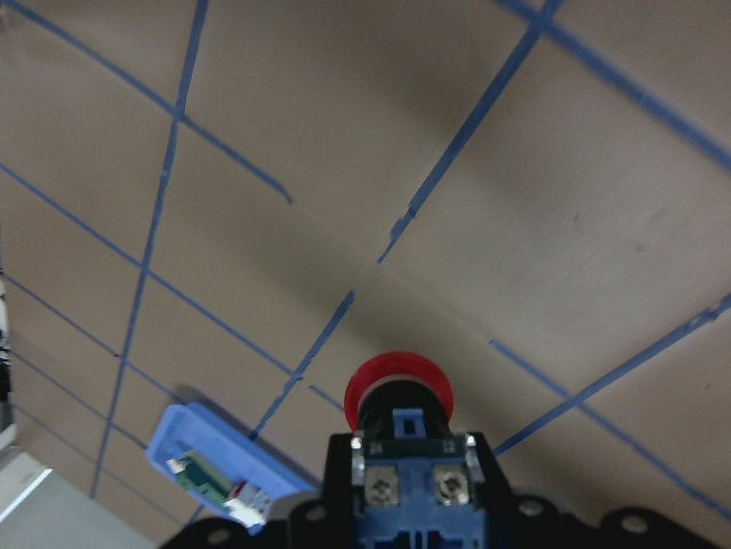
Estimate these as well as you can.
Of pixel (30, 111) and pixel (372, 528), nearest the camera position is pixel (372, 528).
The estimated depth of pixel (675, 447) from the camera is 0.505 m.
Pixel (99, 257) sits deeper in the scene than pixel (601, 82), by 0.353 m.
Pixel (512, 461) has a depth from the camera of 0.610 m.
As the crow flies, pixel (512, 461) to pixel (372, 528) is 0.551 m.
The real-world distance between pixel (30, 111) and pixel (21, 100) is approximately 0.014 m.
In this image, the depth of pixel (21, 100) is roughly 0.591 m.
